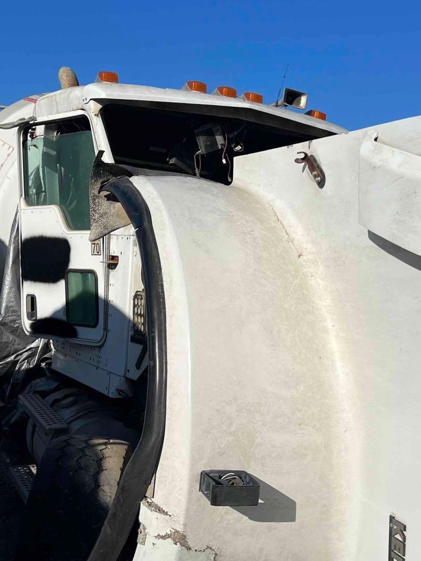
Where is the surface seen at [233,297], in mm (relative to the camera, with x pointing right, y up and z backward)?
(69, -50, -1989)

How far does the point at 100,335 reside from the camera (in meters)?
3.31

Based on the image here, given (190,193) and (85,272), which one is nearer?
(190,193)

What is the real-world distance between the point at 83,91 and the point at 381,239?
2.18 metres

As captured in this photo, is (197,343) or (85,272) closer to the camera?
(197,343)

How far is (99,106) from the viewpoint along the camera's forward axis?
3389mm

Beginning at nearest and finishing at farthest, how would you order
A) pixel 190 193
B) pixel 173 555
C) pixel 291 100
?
pixel 173 555
pixel 190 193
pixel 291 100

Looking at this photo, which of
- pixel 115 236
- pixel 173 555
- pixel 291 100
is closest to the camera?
pixel 173 555

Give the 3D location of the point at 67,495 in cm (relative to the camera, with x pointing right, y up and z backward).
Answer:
(-51, -78, -245)

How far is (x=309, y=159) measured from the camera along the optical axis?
210 centimetres

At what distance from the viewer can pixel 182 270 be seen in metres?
1.97

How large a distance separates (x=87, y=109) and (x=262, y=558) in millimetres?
2378

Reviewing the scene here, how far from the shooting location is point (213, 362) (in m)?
1.87

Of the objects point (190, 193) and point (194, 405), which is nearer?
point (194, 405)

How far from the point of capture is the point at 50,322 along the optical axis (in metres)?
3.75

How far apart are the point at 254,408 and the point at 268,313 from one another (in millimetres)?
294

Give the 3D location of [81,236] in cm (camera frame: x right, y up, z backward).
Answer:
(-67, 23, -352)

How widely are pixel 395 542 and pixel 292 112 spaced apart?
109 inches

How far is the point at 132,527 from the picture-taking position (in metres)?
1.98

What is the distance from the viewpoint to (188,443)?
1.81m

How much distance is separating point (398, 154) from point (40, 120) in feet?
8.75

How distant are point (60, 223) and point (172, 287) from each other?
1.89 m

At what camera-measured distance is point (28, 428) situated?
362 centimetres
